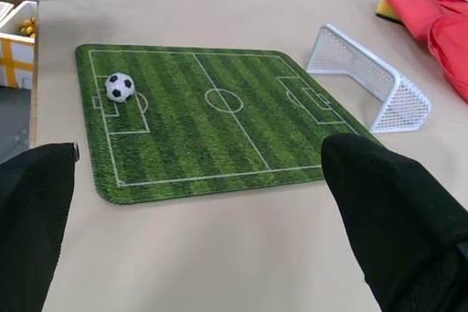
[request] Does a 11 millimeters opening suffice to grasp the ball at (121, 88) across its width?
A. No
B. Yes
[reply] A
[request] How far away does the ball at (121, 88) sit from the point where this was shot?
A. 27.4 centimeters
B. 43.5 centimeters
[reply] A
